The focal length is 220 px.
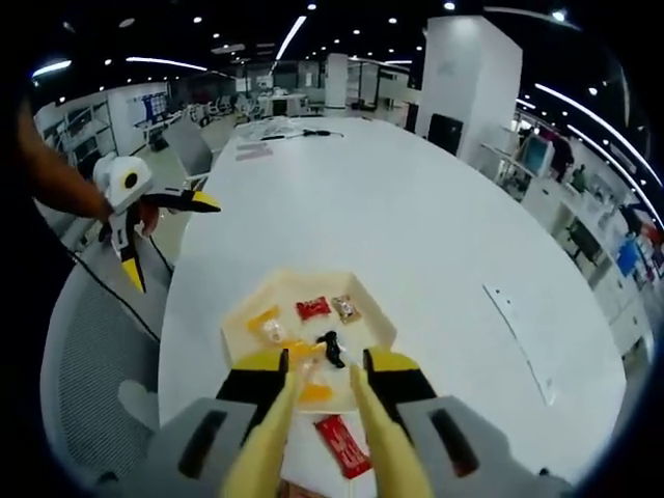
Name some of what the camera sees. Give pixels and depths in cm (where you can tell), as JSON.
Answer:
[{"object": "grey mesh chair", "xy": [92, 354]}, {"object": "white counter", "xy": [415, 229], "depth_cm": 45.6}, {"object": "cream hexagonal tray", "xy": [379, 319], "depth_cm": 27.3}, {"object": "red packet", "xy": [311, 309], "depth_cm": 28.7}]

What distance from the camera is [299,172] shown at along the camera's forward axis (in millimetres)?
637

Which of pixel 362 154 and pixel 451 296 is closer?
pixel 451 296

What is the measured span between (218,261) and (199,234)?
110mm

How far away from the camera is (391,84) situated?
14.896 ft

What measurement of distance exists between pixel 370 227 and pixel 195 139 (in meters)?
1.511

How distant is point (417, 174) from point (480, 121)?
235.2cm

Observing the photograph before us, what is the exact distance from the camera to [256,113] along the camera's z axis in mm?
4606

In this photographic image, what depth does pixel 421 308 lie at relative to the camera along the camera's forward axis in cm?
31.3

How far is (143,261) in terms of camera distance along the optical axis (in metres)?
0.300

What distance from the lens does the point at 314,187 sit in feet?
1.870

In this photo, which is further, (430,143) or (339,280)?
(430,143)

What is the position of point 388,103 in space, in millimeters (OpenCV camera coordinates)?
(1746, -4354, 5021)

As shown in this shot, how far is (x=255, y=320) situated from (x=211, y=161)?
153.8 cm

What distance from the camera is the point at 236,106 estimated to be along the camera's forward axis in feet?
16.352

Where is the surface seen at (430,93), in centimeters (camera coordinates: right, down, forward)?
(143.8, -225.9, 220.5)

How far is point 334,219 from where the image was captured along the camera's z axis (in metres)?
0.466

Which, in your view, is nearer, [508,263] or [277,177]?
[508,263]
